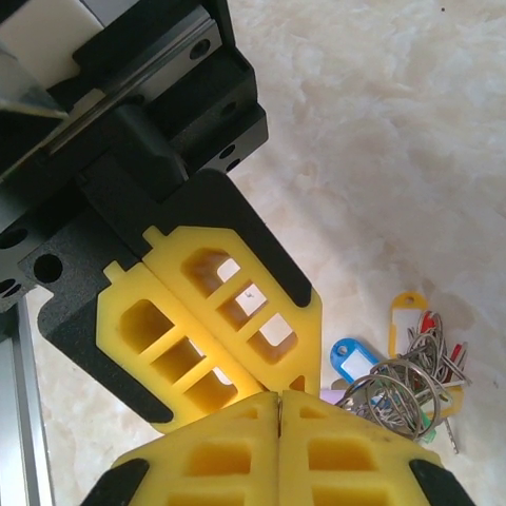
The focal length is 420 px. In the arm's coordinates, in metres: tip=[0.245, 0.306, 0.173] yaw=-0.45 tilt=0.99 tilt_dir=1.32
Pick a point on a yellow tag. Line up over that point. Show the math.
Yellow tag: at (408, 315)
Going straight down, the gripper lands at: (365, 458)
Error right in the image ≈ 0.035 m
Error up in the image ≈ 0.079 m
Image right, in the arm's axes = (cos(yaw), sin(yaw)) = (cos(-0.45), sin(-0.45)) = (0.900, -0.435)
Image up, in the arm's axes = (-sin(yaw), cos(yaw)) = (0.435, 0.900)
Move = error right × image right + error up × image up = 0.035 × (0.900, -0.435) + 0.079 × (0.435, 0.900) = (0.066, 0.056) m
New position = tip + move = (0.245, 0.306) + (0.066, 0.056) = (0.311, 0.362) m
Length of the move = √(0.066² + 0.056²) = 0.087 m
Lined up before the move (within 0.02 m)? 0.087 ≥ 0.02, so no
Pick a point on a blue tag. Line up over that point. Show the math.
Blue tag: at (349, 358)
Going straight down, the gripper lands at: (365, 458)
Error right in the image ≈ -0.005 m
Error up in the image ≈ 0.056 m
Image right, in the arm's axes = (cos(yaw), sin(yaw)) = (cos(-0.45), sin(-0.45)) = (0.900, -0.435)
Image up, in the arm's axes = (-sin(yaw), cos(yaw)) = (0.435, 0.900)
Move = error right × image right + error up × image up = -0.005 × (0.900, -0.435) + 0.056 × (0.435, 0.900) = (0.020, 0.053) m
New position = tip + move = (0.245, 0.306) + (0.020, 0.053) = (0.265, 0.359) m
Length of the move = √(0.020² + 0.053²) = 0.057 m
Lined up before the move (within 0.02 m)? 0.057 ≥ 0.02, so no
